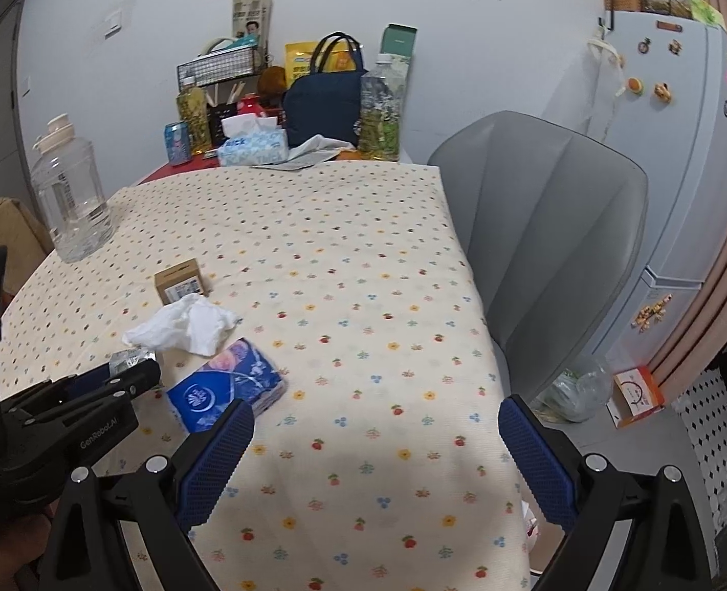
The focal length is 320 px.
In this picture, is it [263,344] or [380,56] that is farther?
[380,56]

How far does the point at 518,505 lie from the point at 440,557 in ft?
0.20

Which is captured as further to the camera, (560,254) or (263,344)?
(560,254)

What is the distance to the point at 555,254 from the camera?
48.4cm

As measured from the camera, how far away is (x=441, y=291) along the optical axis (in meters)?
0.29

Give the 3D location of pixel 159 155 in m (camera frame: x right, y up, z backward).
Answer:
(-0.770, 0.535, -0.916)

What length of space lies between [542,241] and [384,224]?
1.078ft

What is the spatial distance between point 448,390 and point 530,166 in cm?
52.5

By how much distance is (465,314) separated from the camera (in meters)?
0.27

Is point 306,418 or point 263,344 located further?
point 263,344

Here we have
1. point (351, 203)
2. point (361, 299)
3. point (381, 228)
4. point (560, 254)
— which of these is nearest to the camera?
point (361, 299)

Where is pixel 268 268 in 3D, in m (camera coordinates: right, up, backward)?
(-0.097, 0.028, -0.310)

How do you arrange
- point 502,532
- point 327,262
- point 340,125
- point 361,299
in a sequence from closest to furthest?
point 502,532
point 361,299
point 327,262
point 340,125

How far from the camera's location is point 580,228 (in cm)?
43.2

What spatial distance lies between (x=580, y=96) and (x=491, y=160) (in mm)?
677

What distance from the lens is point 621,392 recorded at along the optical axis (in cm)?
86.8

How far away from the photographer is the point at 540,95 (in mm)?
808

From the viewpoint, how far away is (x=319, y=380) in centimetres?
21.4

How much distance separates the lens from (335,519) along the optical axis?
0.14m

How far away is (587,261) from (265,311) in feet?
1.54

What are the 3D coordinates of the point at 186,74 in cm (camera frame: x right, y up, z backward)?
(-53.1, 66.3, -65.3)

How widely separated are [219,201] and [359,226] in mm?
241

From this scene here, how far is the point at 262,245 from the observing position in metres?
0.34
